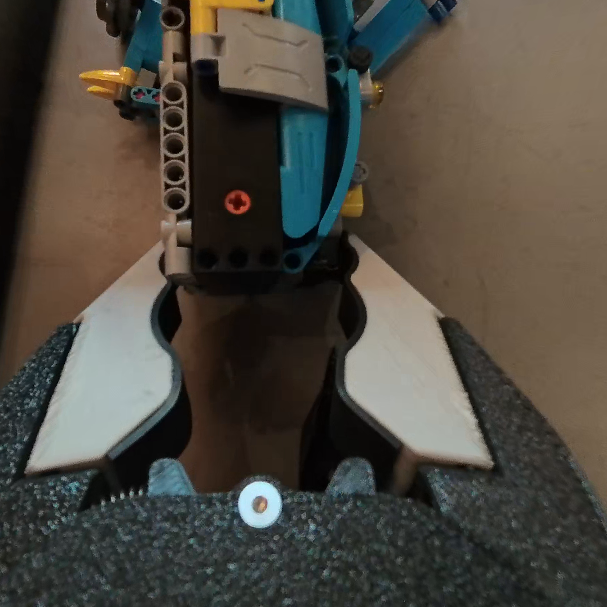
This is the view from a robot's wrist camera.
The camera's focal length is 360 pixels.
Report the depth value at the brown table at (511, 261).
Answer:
Approx. 15.2cm.
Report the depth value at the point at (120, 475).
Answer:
Approx. 6.4cm.
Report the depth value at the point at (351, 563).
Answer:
Approx. 5.0cm.
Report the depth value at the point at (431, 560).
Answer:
Approx. 5.1cm.
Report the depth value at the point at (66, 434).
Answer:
Approx. 6.3cm.
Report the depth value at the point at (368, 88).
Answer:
Approx. 10.9cm.
